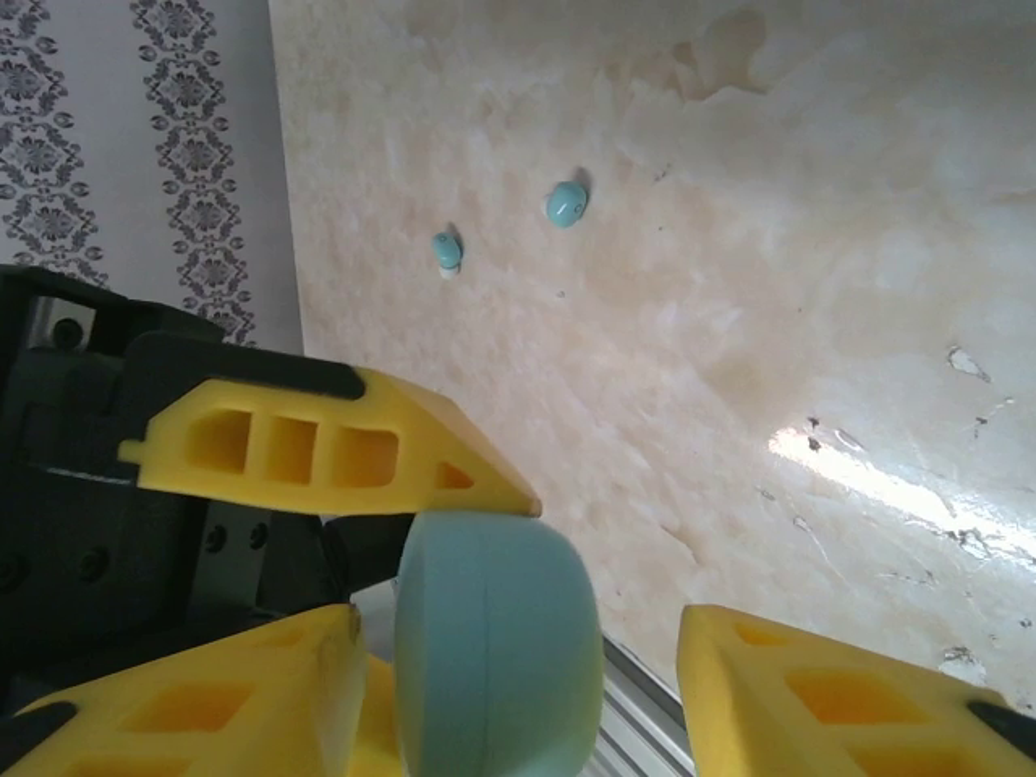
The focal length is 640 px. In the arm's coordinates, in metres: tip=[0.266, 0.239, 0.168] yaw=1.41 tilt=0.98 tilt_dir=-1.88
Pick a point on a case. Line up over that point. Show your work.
Case: at (494, 648)
Where the gripper would land: (981, 420)
Offset right in the image ~ 0.005 m, after correcting for the viewing angle (in raw pixels, the point is left of the landing spot)
Offset up in the image ~ 0.006 m, after correcting for the viewing angle (in raw pixels, the point is below the landing spot)
Image right, in the arm's axes = (cos(yaw), sin(yaw)) = (cos(1.41), sin(1.41)) = (0.160, 0.987)
Image up, in the arm's axes = (-sin(yaw), cos(yaw)) = (-0.987, 0.160)
Move = offset right * image right + offset up * image up = 0.005 * (0.160, 0.987) + 0.006 * (-0.987, 0.160) = (-0.005, 0.006) m
Target = tip + move = (0.266, 0.239) + (-0.005, 0.006) = (0.261, 0.245) m
Distance to move = sqrt((-0.005)**2 + 0.006**2) = 0.008 m
Lined up before the move (within 0.02 m)? 0.008 < 0.02, so yes
